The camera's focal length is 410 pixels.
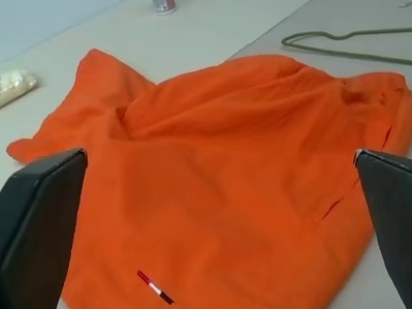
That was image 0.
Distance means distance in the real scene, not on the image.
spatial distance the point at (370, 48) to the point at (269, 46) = 118 millimeters
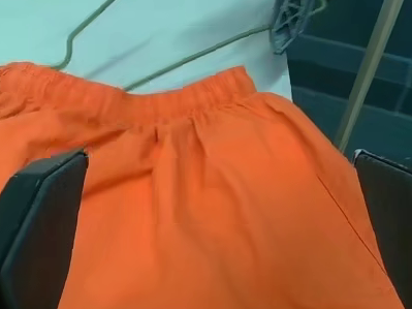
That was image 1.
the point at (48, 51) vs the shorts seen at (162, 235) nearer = the shorts seen at (162, 235)
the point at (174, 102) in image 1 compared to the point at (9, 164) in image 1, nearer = the point at (9, 164) in image 1
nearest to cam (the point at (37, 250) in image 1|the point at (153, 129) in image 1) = the point at (37, 250) in image 1
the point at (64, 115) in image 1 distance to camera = 289 millimeters
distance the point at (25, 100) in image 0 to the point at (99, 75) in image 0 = 134 millimeters
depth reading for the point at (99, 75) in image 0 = 479 millimeters
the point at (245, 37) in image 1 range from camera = 421 millimeters
